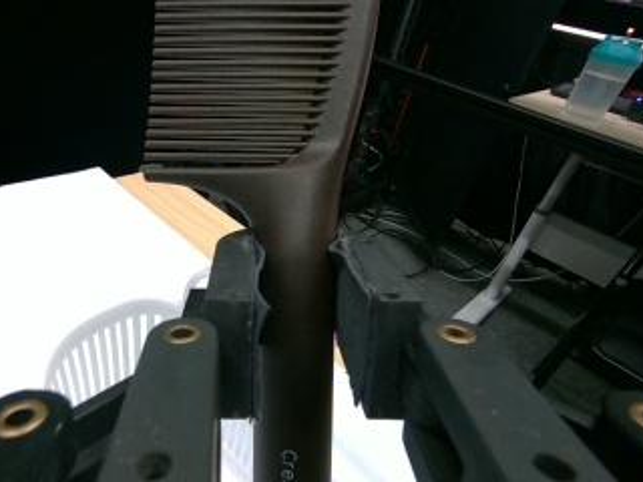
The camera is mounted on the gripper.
[request] The bottle at x=603, y=75 vs the dark brown comb at x=276, y=131, which is nearer the lens?
[reply] The dark brown comb.
[request] Exceeds 13 cm in width: the bottle at x=603, y=75? (Y/N)
[reply] N.
